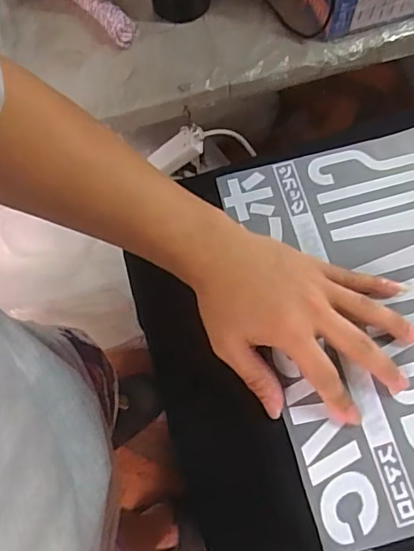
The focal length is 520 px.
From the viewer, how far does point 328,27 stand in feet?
2.060

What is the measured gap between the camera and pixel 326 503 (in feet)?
1.202

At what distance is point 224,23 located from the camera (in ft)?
2.189

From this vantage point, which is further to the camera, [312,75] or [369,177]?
[312,75]

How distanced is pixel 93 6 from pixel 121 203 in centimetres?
45.2

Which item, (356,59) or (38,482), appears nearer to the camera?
(38,482)

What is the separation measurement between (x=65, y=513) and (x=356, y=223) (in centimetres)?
30.4

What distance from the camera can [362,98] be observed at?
74.3 centimetres

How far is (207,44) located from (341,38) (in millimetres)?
177

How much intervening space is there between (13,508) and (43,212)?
18.0 centimetres

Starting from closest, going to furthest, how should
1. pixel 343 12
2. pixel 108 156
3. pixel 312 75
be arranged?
pixel 108 156, pixel 343 12, pixel 312 75

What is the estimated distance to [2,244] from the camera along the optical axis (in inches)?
35.82

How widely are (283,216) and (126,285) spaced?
0.400 metres

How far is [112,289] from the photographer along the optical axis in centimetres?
78.8

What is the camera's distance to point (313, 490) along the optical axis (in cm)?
37.0

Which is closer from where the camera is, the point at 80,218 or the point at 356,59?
the point at 80,218

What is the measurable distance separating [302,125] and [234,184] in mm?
390

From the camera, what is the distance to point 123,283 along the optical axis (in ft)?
2.578

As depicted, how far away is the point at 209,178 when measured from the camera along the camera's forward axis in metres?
0.447

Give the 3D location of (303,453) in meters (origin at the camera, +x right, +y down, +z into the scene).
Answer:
(0.069, 0.125, 0.376)

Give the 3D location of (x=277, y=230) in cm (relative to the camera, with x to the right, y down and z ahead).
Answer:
(6.1, -3.9, 43.7)

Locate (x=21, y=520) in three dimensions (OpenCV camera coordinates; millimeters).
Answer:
(-102, 135, 309)

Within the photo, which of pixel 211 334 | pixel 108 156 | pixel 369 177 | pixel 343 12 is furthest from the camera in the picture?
pixel 343 12
